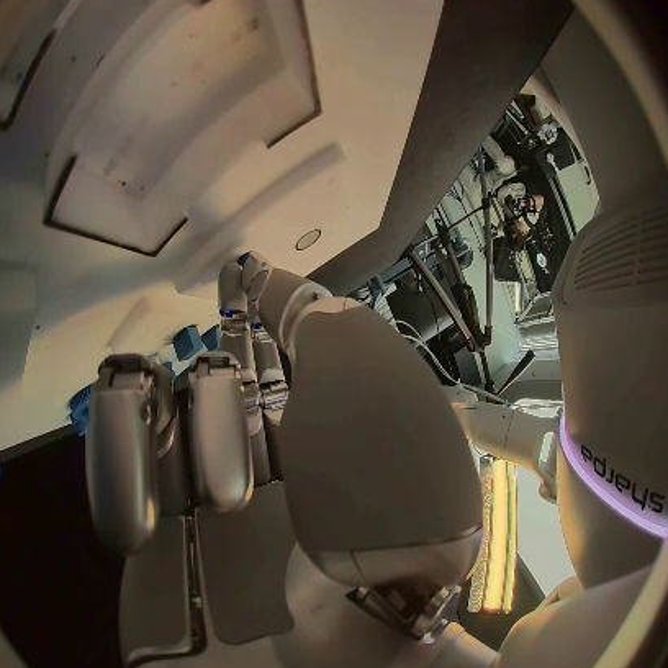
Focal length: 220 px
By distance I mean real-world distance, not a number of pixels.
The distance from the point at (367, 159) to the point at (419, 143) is 6 centimetres.
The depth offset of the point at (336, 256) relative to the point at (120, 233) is 24 centimetres.
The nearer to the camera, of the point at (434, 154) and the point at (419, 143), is the point at (419, 143).
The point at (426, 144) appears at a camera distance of 15 centimetres.
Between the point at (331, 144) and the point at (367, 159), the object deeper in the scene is the point at (367, 159).
